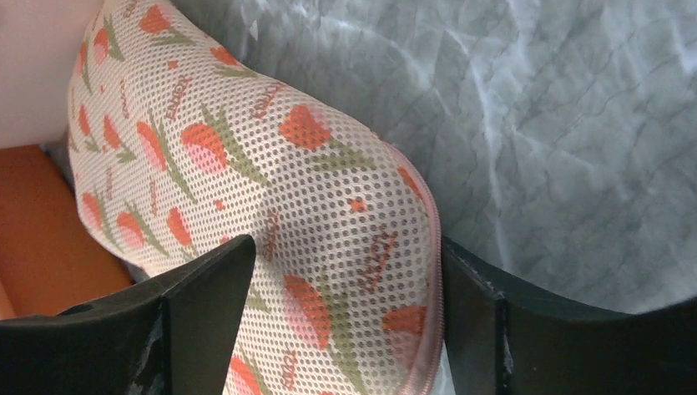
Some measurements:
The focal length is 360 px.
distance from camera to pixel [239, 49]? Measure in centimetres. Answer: 21.0
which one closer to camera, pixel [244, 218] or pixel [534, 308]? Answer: pixel [534, 308]
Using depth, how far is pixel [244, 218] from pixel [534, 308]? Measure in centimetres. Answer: 10.9
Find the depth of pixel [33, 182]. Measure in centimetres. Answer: 41.7
